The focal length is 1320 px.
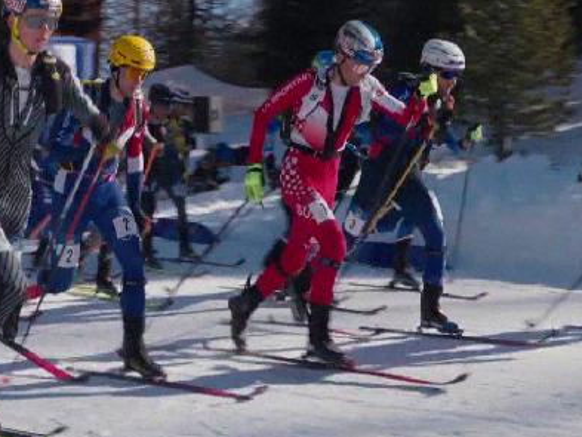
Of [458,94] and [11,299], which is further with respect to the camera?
[458,94]

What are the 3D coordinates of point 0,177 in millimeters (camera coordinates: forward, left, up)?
(6357, 1420, 200)

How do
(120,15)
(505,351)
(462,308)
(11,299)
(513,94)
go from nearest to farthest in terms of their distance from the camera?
(11,299) → (505,351) → (462,308) → (513,94) → (120,15)

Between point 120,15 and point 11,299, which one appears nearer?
point 11,299

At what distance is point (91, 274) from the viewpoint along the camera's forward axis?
14892 mm

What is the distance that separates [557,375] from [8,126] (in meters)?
4.02

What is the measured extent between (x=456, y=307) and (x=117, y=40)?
479cm

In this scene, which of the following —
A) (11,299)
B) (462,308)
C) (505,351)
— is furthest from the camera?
(462,308)

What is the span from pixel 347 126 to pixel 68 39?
1493cm

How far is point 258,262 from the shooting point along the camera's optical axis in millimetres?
16349

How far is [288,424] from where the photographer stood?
22.8ft

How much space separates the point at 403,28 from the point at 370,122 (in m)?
23.1

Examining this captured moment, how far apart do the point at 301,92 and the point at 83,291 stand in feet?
17.1

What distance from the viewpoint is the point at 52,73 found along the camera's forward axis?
6.51 m

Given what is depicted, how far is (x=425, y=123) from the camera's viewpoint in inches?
419

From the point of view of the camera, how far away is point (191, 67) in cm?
4149

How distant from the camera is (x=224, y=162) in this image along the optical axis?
81.9 feet

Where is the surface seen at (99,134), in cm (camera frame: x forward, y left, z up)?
(693, 101, 45)

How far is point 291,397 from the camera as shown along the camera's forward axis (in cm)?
768

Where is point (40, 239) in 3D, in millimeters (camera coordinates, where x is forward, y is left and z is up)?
(10888, 2086, -177)

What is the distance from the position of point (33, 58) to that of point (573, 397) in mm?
3653

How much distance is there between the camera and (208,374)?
335 inches
